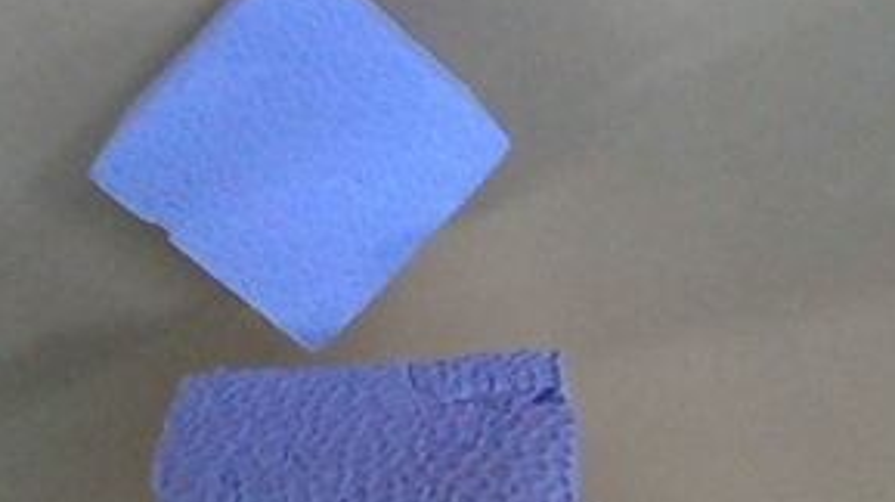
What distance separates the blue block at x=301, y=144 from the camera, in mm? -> It's about 234 mm away.
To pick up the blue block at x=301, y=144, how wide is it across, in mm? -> About 60 mm across.
